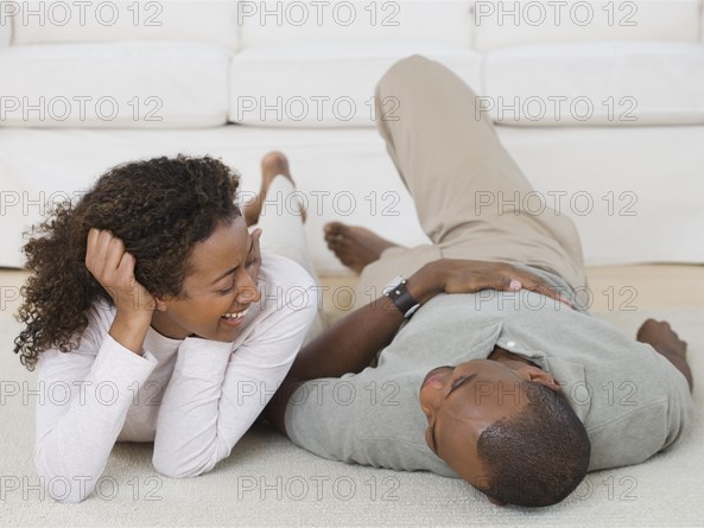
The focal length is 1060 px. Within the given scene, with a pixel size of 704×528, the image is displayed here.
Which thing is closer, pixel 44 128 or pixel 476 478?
pixel 476 478

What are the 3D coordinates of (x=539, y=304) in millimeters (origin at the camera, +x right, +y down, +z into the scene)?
(320, 69, 1802)

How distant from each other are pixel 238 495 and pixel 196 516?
0.09 meters

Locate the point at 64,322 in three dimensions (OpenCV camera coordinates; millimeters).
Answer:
(-415, 84, 1531)

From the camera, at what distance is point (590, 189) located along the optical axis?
109 inches

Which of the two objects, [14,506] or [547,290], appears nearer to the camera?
[14,506]

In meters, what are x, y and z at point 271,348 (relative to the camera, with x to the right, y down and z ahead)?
(-0.13, 0.13, 1.65)

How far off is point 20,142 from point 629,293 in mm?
1604

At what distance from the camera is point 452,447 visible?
1458 millimetres

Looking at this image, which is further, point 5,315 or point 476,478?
point 5,315

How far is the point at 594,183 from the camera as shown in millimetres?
2774

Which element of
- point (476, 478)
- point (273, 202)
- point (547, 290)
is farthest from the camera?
point (273, 202)

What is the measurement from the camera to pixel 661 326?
6.97 ft

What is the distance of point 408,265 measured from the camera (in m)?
2.16

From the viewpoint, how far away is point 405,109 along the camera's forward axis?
230 centimetres

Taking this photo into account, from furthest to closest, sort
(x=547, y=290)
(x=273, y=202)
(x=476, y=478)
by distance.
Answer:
(x=273, y=202) → (x=547, y=290) → (x=476, y=478)

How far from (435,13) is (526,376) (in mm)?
1830

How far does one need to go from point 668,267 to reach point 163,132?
1.38 m

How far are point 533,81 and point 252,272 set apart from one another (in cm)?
142

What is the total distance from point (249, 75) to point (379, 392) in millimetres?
1359

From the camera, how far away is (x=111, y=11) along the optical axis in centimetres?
307

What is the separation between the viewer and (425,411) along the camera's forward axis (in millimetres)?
1514

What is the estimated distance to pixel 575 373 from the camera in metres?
1.59
